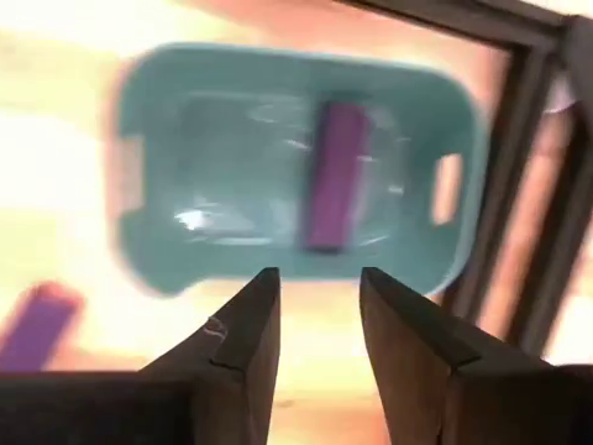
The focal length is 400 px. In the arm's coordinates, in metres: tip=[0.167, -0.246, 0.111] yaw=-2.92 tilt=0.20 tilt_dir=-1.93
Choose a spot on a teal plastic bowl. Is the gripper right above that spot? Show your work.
Teal plastic bowl: at (220, 104)
Going straight down, the gripper lands at: (286, 212)
Error right in the image: about -0.034 m
Error up in the image: about 0.057 m
Image right, in the arm's axes = (cos(yaw), sin(yaw)) = (cos(-2.92), sin(-2.92)) = (-0.976, -0.220)
Image up, in the arm's axes = (-sin(yaw), cos(yaw)) = (0.220, -0.976)
Move = error right * image right + error up * image up = -0.034 * (-0.976, -0.220) + 0.057 * (0.220, -0.976) = (0.046, -0.048) m
New position = tip + move = (0.167, -0.246) + (0.046, -0.048) = (0.213, -0.294) m
Length of the move = sqrt(0.046^2 + (-0.048)^2) = 0.066 m
Lined up (within 0.02 m)? 0.066 >= 0.02, so no
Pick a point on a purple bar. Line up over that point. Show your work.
Purple bar: at (346, 122)
Going straight down, the gripper lands at: (286, 212)
Error right in the image: about 0.030 m
Error up in the image: about 0.048 m
Image right, in the arm's axes = (cos(yaw), sin(yaw)) = (cos(-2.92), sin(-2.92)) = (-0.976, -0.220)
Image up, in the arm's axes = (-sin(yaw), cos(yaw)) = (0.220, -0.976)
Move = error right * image right + error up * image up = 0.030 * (-0.976, -0.220) + 0.048 * (0.220, -0.976) = (-0.019, -0.053) m
New position = tip + move = (0.167, -0.246) + (-0.019, -0.053) = (0.148, -0.299) m
Length of the move = sqrt((-0.019)^2 + (-0.053)^2) = 0.056 m
Already lined up (within 0.02 m)? 0.056 >= 0.02, so no
